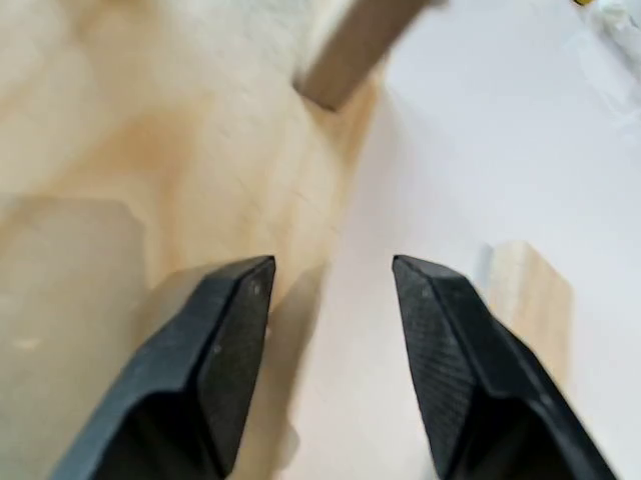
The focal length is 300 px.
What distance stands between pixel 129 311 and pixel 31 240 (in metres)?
0.031

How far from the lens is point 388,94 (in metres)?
0.168

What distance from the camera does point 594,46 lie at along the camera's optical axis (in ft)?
1.070

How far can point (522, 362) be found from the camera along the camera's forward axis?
0.058 metres

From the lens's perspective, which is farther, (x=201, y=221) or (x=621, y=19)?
(x=621, y=19)

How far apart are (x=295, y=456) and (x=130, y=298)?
0.231 feet

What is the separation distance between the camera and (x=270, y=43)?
13.0 centimetres

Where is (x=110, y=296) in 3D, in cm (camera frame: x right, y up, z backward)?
(-6.1, -1.2, -8.6)

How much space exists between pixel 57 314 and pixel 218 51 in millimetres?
107

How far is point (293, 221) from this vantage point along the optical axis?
0.117 metres

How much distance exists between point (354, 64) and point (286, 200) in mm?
56

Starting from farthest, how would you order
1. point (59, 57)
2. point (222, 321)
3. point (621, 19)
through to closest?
point (621, 19), point (59, 57), point (222, 321)

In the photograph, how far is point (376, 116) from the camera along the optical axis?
0.159m

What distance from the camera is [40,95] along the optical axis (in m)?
0.090

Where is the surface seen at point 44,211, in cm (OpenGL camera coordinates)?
(-7.7, 1.2, -8.3)

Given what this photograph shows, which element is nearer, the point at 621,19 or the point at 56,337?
the point at 56,337

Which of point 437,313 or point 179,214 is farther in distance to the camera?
point 179,214

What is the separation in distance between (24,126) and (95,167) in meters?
0.021

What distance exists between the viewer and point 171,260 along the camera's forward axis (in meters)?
0.095

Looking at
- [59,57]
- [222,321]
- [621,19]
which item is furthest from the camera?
[621,19]

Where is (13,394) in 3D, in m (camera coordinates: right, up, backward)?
(-0.077, -0.035, -0.073)

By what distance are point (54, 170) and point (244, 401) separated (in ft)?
0.276

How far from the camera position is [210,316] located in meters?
0.062
